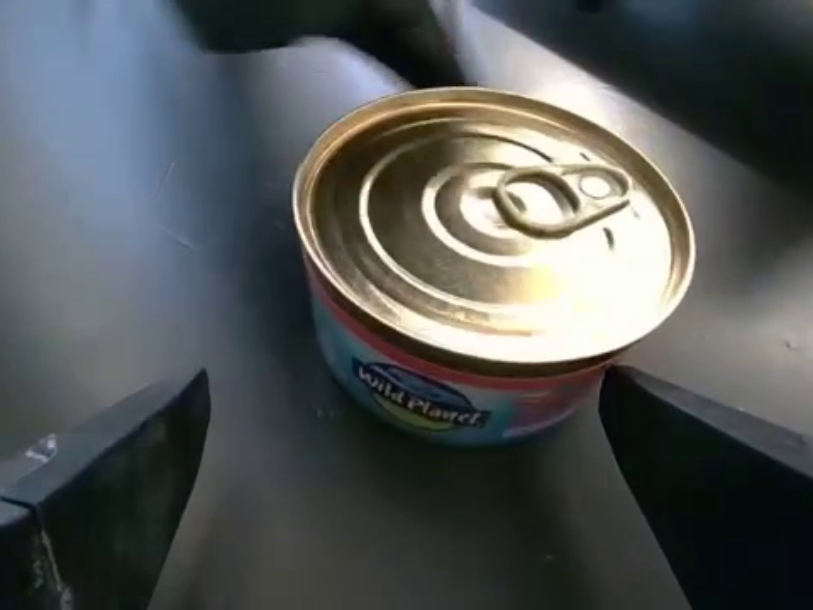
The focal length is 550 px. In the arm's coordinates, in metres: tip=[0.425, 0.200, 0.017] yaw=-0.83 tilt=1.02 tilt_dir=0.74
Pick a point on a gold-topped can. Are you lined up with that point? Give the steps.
Gold-topped can: pixel (497, 255)
Spot straight below the gripper: (421, 399)
Gap right in the picture ≈ 0.015 m
Gap up in the picture ≈ 0.022 m
Picture right, in the arm's axes = (cos(yaw), sin(yaw)) = (cos(-0.83), sin(-0.83)) = (0.675, -0.738)
Picture up, in the arm's axes = (-sin(yaw), cos(yaw)) = (0.738, 0.675)
Move = gap right × picture right + gap up × picture up = 0.015 × (0.675, -0.738) + 0.022 × (0.738, 0.675) = (0.026, 0.004) m
New position = tip + move = (0.425, 0.200) + (0.026, 0.004) = (0.451, 0.204) m
Distance to move = √(0.026² + 0.004²) = 0.026 m
Lined up (within 0.02 m)? 0.026 ≥ 0.02, so no
